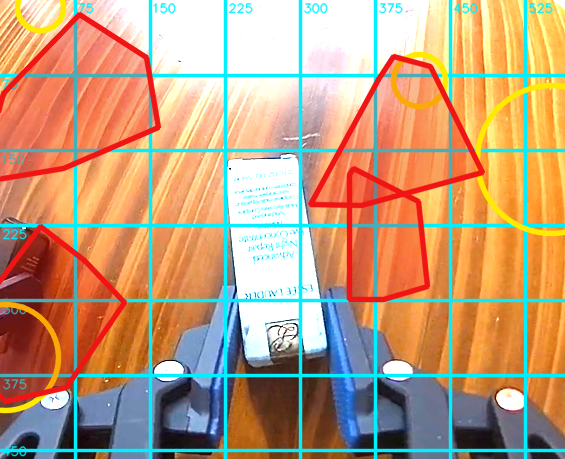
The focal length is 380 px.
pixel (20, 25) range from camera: 19 centimeters
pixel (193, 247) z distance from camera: 12 centimeters
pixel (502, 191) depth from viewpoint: 12 centimeters
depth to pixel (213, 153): 14 centimeters
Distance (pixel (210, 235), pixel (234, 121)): 5 centimeters
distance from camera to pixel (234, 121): 14 centimeters
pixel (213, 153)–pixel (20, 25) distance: 20 centimeters
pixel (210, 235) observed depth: 13 centimeters
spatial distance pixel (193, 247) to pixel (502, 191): 11 centimeters
